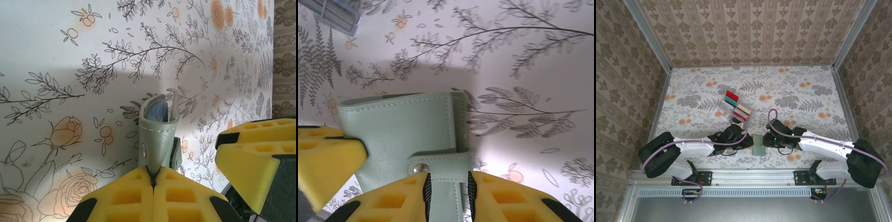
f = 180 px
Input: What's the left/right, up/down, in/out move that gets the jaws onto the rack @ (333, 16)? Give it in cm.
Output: left 10.8, up 8.1, forward 12.1
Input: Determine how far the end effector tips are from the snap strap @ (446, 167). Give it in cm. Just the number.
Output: 3.1
